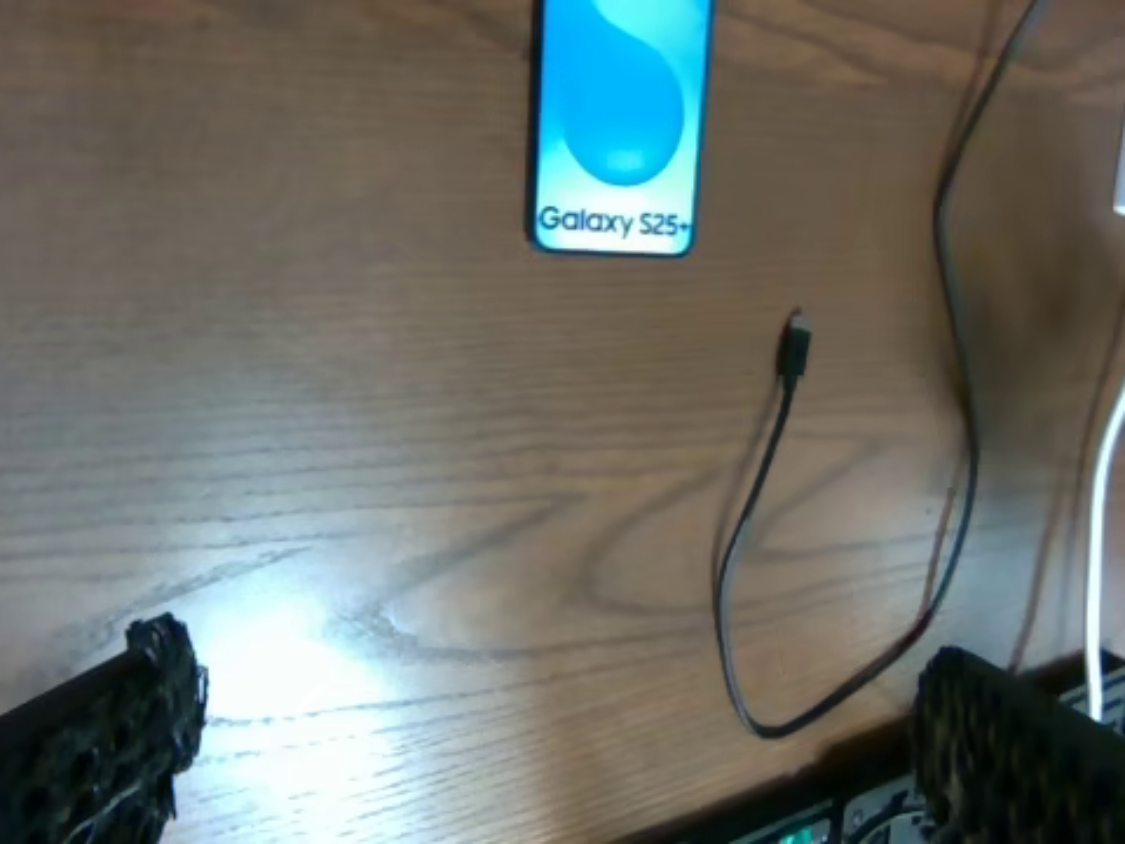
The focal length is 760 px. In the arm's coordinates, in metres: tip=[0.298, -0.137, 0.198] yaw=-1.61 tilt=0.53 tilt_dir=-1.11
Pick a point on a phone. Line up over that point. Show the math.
Phone: pixel (619, 123)
Spot straight below the gripper: (290, 405)
Offset right in the picture ≈ 0.126 m
Offset up in the picture ≈ 0.105 m
Picture right, in the arm's axes = (cos(yaw), sin(yaw)) = (cos(-1.61), sin(-1.61)) = (-0.039, -0.999)
Picture up, in the arm's axes = (-sin(yaw), cos(yaw)) = (0.999, -0.039)
Move = offset right * picture right + offset up * picture up = 0.126 * (-0.039, -0.999) + 0.105 * (0.999, -0.039) = (0.100, -0.130) m
Target = tip + move = (0.298, -0.137) + (0.100, -0.130) = (0.398, -0.267) m
Distance to move = sqrt(0.100^2 + (-0.130)^2) = 0.164 m
Lined up already (within 0.02 m)? 0.164 >= 0.02, so no
